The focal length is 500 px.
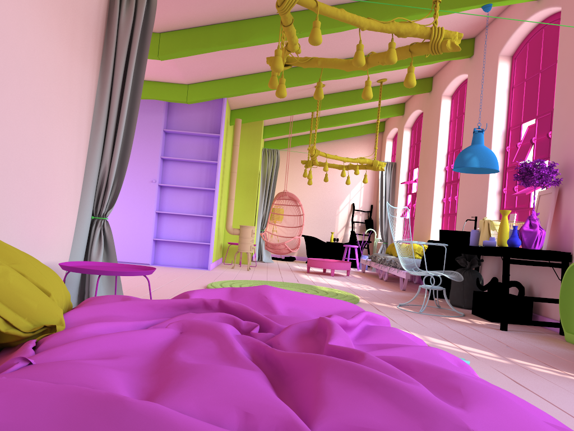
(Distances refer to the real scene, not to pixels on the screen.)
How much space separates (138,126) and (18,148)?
587cm

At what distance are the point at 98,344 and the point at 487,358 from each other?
2956mm

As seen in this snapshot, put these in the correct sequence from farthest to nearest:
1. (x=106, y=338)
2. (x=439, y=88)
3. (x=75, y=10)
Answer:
(x=439, y=88) → (x=75, y=10) → (x=106, y=338)

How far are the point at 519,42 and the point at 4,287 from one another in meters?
7.11

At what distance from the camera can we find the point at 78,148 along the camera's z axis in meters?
3.71

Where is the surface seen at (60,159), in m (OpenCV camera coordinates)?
(-1.55, -0.42, 3.41)

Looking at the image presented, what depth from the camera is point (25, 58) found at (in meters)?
2.83

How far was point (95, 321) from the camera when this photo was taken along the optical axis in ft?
6.05

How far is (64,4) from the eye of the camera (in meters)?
3.26

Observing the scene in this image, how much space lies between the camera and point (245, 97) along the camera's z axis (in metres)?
9.11

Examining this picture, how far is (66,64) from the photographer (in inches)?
133

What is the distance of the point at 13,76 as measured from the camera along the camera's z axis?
2718 millimetres

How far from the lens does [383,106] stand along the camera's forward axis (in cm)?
1197

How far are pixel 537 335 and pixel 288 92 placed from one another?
621 centimetres

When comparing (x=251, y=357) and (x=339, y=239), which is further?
(x=339, y=239)

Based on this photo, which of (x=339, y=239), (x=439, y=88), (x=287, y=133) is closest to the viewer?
(x=439, y=88)

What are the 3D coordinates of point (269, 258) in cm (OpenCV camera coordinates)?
(-41, 91, 1198)

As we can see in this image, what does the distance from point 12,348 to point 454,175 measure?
8.35 meters

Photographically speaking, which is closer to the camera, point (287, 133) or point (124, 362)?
point (124, 362)

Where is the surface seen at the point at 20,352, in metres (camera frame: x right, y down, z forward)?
(-0.75, 0.37, 1.39)

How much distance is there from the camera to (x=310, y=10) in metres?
5.81

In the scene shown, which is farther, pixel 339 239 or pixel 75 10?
pixel 339 239

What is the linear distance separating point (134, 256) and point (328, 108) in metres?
4.68
